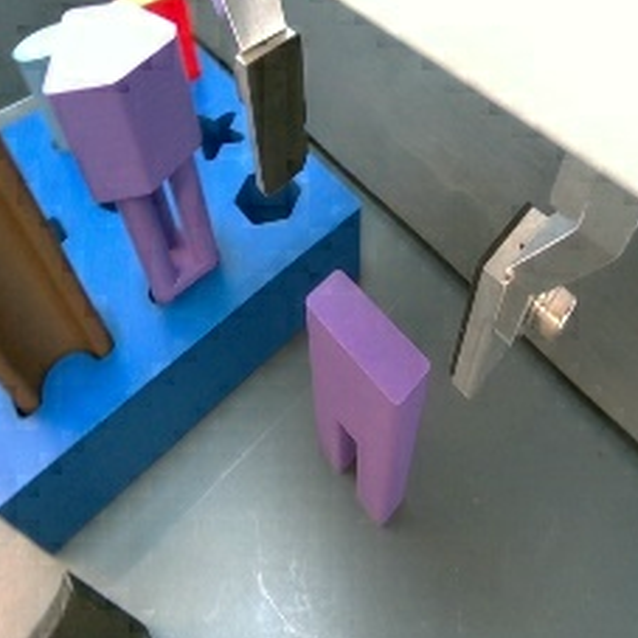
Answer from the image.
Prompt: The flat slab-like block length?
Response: about 100 millimetres

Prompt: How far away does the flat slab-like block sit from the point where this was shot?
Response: about 177 millimetres

